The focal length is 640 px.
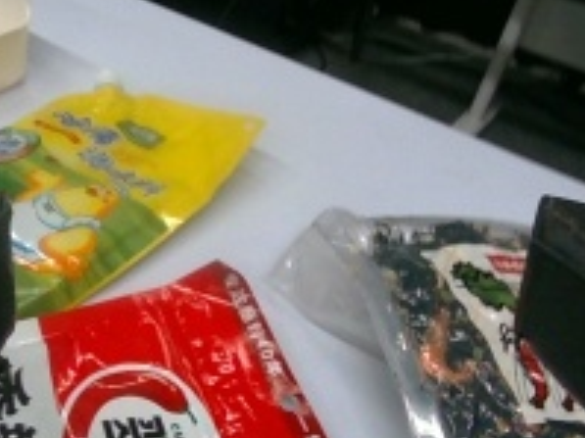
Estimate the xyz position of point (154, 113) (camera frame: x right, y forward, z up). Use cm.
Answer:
(-9.6, 43.2, 7.3)

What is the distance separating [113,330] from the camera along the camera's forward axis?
0.29 m

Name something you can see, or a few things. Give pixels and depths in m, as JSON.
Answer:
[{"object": "packet", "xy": [142, 436], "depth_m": 0.262}]

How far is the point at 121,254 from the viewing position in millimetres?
326

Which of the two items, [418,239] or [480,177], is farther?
[480,177]

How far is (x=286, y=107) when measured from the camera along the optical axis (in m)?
0.49

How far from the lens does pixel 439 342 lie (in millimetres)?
287

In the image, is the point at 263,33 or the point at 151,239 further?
the point at 263,33

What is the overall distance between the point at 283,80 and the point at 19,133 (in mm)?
231

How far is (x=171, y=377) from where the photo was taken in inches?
11.03

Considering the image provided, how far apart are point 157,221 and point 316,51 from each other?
173.6cm

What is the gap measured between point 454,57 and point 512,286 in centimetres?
193.3

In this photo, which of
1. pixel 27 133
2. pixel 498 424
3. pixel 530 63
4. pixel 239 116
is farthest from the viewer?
pixel 530 63

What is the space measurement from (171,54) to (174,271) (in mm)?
255

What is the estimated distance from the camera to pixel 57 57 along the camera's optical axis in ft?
1.61

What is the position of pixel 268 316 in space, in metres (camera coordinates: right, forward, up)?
(-0.013, 0.331, -0.049)

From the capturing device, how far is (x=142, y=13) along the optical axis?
0.58 meters

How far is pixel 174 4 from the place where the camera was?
164.0cm
